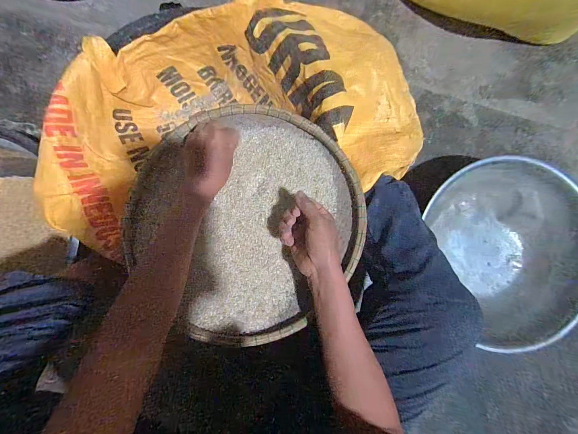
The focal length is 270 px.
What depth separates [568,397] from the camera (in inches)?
25.15

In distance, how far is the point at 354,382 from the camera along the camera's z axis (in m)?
0.34

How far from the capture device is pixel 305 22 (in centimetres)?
48.1

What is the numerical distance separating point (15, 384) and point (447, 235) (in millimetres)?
789

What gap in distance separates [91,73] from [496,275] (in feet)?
3.11

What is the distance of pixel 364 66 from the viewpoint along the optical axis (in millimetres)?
487

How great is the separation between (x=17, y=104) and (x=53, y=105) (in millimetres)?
331

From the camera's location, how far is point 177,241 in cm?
44.6

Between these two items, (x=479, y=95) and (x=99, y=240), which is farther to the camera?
(x=479, y=95)

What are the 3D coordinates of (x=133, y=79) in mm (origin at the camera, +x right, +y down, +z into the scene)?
(-307, -270, 529)

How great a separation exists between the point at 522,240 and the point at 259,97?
0.70 meters

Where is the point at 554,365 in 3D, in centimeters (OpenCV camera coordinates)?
(62.2, 34.7, 62.8)

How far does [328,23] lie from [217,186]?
372 mm

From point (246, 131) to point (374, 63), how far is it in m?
0.27

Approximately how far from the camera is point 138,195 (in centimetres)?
46.1

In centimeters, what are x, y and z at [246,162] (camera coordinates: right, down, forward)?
(-7.4, -9.6, 47.1)

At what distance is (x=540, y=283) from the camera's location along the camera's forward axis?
1.995 ft

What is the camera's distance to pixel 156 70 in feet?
1.80

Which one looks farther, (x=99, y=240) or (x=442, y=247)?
(x=442, y=247)

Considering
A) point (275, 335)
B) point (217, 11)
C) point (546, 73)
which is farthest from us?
point (546, 73)

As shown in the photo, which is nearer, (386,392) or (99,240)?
(386,392)

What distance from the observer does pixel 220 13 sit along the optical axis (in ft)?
1.52

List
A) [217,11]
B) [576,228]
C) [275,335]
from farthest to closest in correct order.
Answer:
1. [576,228]
2. [217,11]
3. [275,335]
